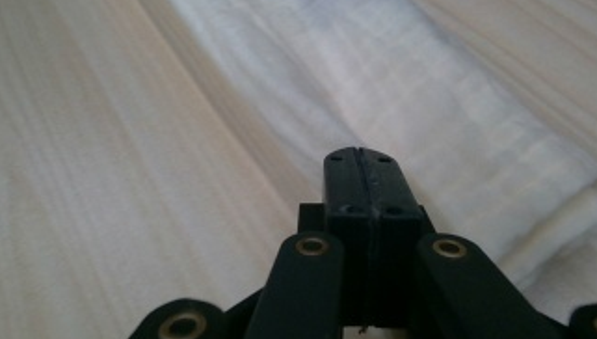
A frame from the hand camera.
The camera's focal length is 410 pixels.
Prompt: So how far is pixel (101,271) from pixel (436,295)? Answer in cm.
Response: Roughly 10.0 centimetres in a straight line.

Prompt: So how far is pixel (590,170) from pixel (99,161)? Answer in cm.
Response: Roughly 14.0 centimetres in a straight line.

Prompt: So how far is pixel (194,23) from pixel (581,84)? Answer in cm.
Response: Roughly 14.1 centimetres in a straight line.

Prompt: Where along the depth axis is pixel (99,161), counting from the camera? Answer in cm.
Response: About 13.9 centimetres from the camera.

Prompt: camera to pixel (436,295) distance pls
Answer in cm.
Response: 6.1 centimetres or so.

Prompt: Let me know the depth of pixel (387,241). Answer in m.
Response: It's 0.074 metres away.

